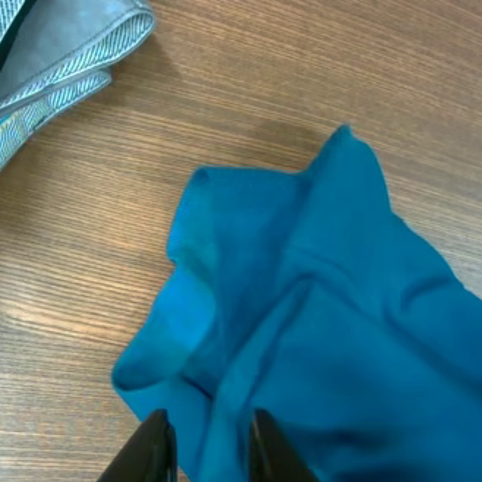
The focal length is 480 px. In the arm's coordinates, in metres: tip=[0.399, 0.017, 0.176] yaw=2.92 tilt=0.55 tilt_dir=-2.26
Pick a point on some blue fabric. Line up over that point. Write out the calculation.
Blue fabric: pixel (463, 418)
Going straight down, the gripper lands at: (126, 332)
Offset right in the picture ≈ 0.222 m
Offset up in the picture ≈ -0.059 m
Picture right, in the arm's axes = (cos(yaw), sin(yaw)) = (cos(2.92), sin(2.92)) = (-0.976, 0.220)
Picture up, in the arm's axes = (-sin(yaw), cos(yaw)) = (-0.220, -0.976)
Move = offset right × picture right + offset up × picture up = 0.222 × (-0.976, 0.220) + (-0.059) × (-0.220, -0.976) = (-0.204, 0.106) m
Goal = tip + move = (0.399, 0.017) + (-0.204, 0.106) = (0.195, 0.123) m
Distance to move = √((-0.204)² + 0.106²) = 0.230 m
Lined up already (within 0.02 m)? 0.230 ≥ 0.02, so no
